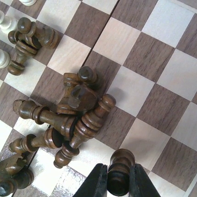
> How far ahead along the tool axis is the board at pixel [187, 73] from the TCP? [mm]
The board at pixel [187, 73] is 65 mm ahead.
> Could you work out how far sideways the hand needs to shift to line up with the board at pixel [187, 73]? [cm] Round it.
Looks like 5 cm to the right.
